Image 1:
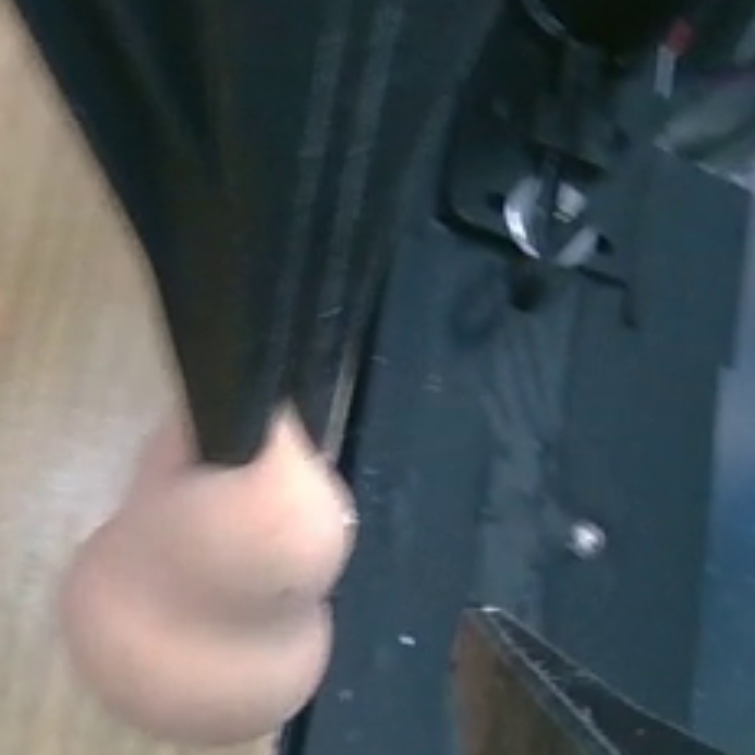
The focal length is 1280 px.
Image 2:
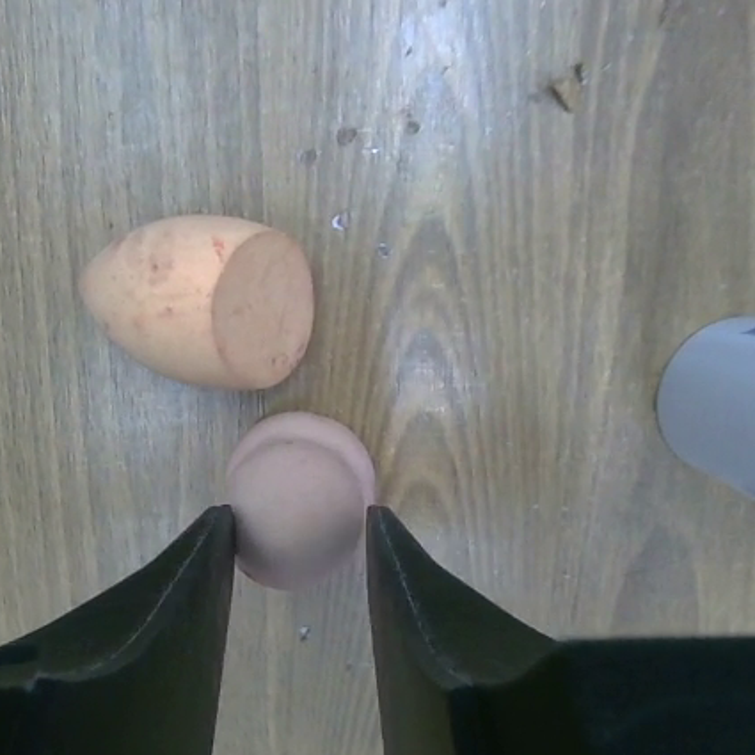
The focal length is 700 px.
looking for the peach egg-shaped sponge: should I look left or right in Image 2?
left

